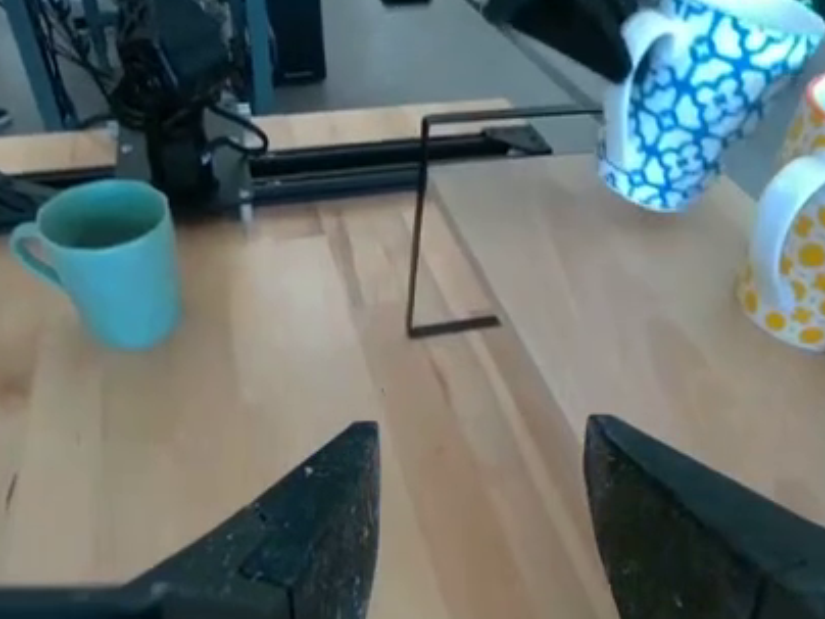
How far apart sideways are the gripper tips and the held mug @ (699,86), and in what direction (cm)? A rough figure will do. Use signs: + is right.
12

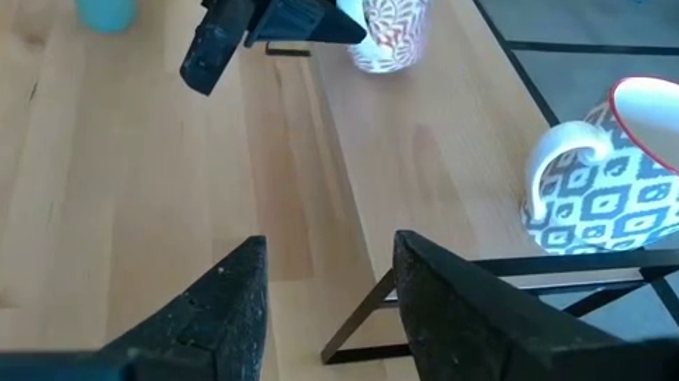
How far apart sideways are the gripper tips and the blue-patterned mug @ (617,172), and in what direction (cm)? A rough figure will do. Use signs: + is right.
17

